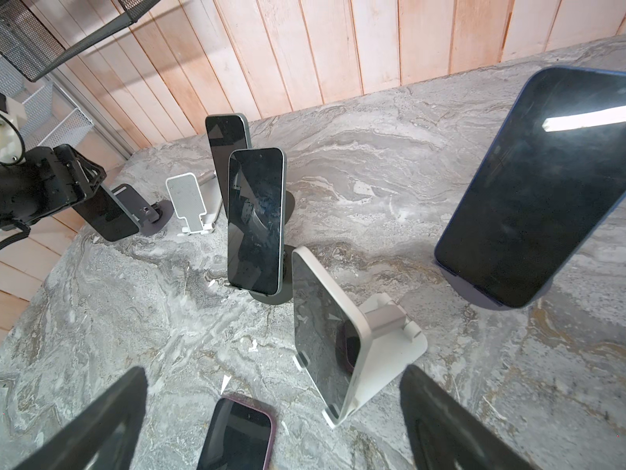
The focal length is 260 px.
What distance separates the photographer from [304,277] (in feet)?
0.581

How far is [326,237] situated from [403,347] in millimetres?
152

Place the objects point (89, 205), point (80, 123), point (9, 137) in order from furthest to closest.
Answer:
point (80, 123) > point (89, 205) > point (9, 137)

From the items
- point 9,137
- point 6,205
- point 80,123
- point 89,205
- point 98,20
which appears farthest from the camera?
point 80,123

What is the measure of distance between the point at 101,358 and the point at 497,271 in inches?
19.76

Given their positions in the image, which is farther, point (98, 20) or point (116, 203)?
point (98, 20)

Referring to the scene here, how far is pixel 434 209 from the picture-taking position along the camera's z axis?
0.338 metres

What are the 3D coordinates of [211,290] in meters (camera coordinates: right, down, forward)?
(-0.151, 0.075, 0.367)

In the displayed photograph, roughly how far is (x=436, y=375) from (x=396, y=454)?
69mm

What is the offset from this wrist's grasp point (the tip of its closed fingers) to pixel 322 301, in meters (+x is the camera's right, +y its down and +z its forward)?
(0.020, -0.011, 0.071)

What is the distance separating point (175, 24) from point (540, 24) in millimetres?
585

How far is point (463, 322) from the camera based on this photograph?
269 millimetres

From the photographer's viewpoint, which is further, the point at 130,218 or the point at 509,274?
the point at 130,218

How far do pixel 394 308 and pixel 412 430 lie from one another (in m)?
0.169

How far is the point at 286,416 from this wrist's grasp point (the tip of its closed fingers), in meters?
0.206

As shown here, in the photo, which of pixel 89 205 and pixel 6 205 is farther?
pixel 89 205

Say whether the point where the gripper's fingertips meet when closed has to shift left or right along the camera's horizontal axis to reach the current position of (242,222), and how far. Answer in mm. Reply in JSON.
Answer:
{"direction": "left", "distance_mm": 64}

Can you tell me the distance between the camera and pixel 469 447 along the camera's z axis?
7.2cm

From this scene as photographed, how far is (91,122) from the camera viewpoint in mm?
556

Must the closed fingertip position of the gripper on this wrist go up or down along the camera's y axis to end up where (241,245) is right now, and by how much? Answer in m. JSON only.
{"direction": "up", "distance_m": 0.037}

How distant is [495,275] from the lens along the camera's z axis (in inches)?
8.99

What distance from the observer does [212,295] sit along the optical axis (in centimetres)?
36.2

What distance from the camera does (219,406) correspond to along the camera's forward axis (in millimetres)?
270

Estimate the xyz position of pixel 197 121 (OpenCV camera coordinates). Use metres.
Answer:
(-0.297, -0.272, 0.627)

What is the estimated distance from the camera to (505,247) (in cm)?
22.0

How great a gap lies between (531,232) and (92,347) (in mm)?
553

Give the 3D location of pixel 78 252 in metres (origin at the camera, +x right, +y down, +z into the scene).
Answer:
(-0.536, 0.039, 0.525)
